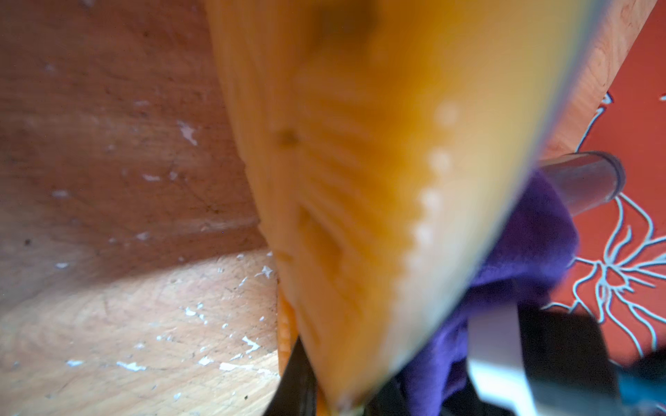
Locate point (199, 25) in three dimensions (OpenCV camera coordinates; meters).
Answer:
(-0.040, -0.047, 0.067)

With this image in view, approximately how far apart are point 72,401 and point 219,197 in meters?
0.091

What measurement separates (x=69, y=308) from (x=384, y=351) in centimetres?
10.3

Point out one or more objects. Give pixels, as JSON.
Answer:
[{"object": "sole", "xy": [360, 180]}]

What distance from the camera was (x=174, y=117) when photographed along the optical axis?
0.072 meters

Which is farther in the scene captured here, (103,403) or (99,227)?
(103,403)

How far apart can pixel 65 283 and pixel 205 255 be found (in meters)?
0.039

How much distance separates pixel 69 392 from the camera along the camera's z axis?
8.7 cm

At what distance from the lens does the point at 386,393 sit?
6.2cm

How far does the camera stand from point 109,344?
0.088 m

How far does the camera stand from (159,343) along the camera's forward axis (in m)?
0.100

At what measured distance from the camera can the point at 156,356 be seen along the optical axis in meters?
0.102

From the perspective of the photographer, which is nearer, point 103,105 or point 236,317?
point 103,105

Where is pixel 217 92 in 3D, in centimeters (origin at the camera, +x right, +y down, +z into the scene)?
(-3.9, -3.3, 7.6)

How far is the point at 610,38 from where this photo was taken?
30.7 centimetres

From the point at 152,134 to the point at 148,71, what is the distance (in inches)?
0.65

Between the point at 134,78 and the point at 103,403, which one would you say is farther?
the point at 103,403

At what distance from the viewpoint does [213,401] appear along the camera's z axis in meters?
0.135
